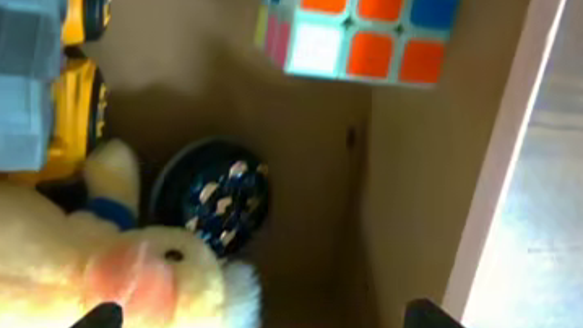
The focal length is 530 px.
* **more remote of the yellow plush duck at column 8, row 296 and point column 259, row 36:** point column 259, row 36
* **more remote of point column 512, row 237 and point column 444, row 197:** point column 512, row 237
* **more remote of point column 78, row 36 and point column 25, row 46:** point column 78, row 36
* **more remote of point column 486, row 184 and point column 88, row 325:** point column 486, row 184
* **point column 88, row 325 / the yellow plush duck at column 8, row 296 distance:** 9.0 centimeters
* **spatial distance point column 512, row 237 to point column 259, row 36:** 18.3 centimeters
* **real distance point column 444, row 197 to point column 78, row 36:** 12.8 centimeters
